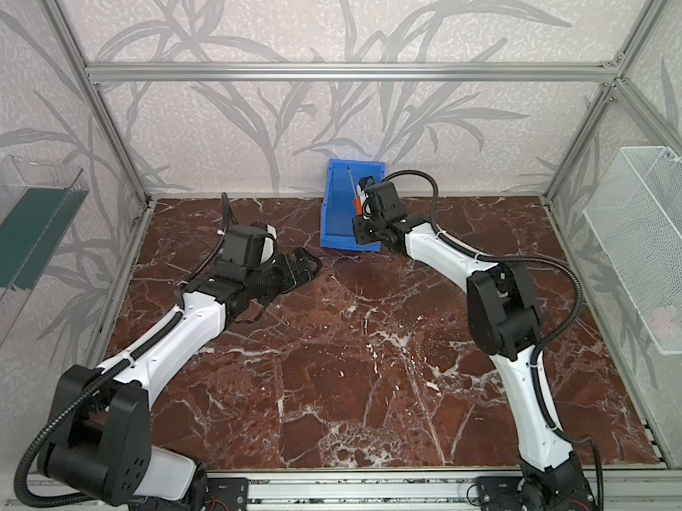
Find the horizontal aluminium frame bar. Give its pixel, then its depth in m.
(94, 72), 0.955 m
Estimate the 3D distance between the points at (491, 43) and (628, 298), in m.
0.596
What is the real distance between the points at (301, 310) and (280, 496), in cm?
37.6
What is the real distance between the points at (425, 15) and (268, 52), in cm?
34.4
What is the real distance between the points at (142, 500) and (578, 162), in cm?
125.7
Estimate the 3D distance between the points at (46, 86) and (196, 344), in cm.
66.8
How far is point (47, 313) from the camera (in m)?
0.874
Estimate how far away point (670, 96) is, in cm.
85.3
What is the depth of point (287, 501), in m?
0.767
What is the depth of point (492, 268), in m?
0.644
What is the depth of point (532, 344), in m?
0.636
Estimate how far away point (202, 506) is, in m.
0.681
